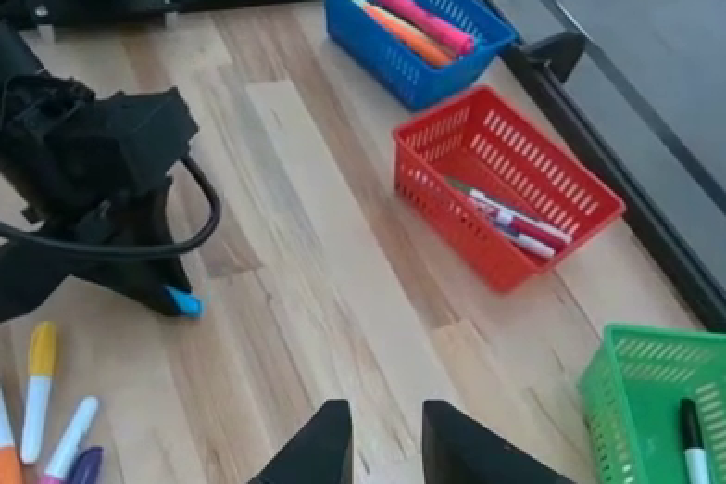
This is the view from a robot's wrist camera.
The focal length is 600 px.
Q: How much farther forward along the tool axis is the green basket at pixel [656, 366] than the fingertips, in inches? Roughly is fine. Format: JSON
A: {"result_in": 11}
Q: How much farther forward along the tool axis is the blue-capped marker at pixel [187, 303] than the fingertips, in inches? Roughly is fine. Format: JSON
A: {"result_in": 11}
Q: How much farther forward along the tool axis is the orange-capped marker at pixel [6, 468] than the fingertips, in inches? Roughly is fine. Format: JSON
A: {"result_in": 7}
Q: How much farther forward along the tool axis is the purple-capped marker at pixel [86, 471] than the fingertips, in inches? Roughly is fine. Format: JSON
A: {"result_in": 7}
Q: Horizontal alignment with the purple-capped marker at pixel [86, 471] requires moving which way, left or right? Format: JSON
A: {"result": "left"}
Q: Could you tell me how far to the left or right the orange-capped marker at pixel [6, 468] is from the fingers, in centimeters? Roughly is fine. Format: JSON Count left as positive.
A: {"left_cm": 19}
